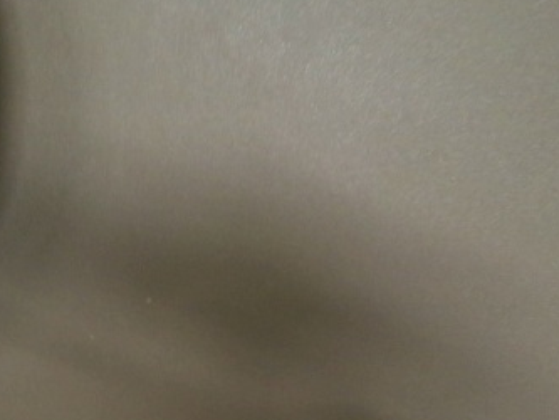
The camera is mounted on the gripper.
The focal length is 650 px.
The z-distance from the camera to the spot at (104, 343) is 22 cm.
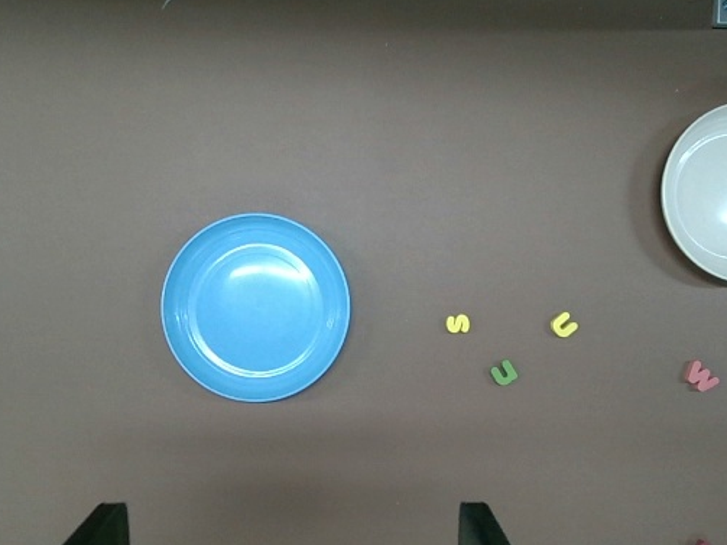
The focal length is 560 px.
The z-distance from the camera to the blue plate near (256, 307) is 60 cm.
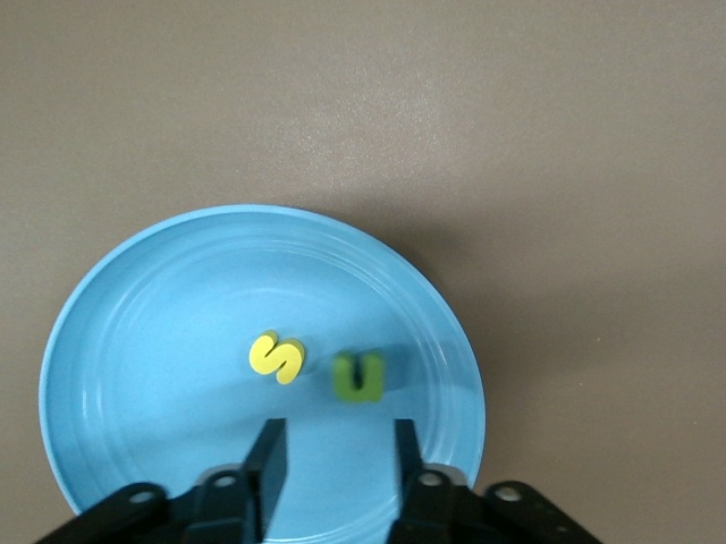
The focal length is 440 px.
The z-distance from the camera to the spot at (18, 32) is 19 cm.
